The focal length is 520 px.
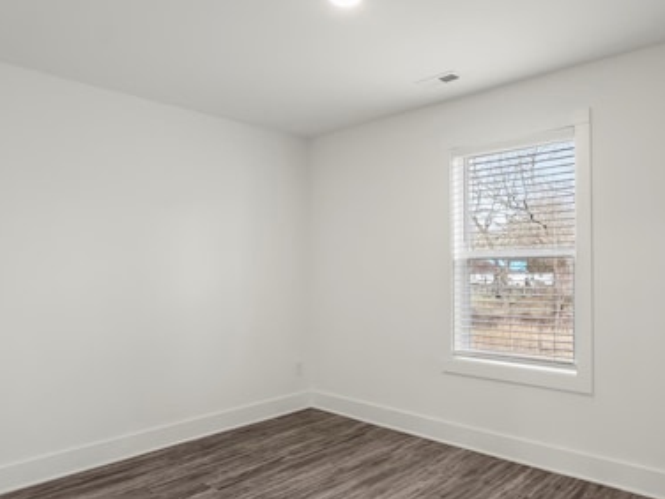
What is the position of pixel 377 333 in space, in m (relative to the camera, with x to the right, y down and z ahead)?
(0.40, 0.72, 4.36)

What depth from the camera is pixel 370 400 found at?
440 cm

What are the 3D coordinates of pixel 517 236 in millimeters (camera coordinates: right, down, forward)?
(1310, -93, 3489)

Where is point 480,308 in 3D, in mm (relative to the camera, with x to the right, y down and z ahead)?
(1111, 442, 3719)

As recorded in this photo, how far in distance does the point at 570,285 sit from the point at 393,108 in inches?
77.1

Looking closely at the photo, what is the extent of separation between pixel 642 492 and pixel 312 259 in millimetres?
3301

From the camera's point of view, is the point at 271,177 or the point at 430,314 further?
the point at 271,177

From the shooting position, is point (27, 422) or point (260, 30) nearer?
point (260, 30)

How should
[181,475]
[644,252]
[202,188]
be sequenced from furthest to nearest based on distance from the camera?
[202,188] > [181,475] > [644,252]

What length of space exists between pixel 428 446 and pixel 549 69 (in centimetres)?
275

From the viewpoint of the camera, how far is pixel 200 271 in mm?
4311

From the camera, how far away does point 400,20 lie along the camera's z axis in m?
2.66

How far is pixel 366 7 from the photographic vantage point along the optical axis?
256cm

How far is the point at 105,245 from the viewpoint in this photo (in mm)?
3828

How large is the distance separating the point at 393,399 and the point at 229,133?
261 centimetres

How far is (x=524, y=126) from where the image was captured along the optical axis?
3371 mm

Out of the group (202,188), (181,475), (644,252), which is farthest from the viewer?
(202,188)

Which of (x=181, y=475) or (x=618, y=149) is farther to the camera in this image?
(x=181, y=475)

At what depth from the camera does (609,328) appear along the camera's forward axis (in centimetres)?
290

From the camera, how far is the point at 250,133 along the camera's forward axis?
4.68 m

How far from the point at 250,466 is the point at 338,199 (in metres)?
2.35

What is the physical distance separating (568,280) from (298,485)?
2.13 meters

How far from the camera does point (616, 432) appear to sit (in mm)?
2844
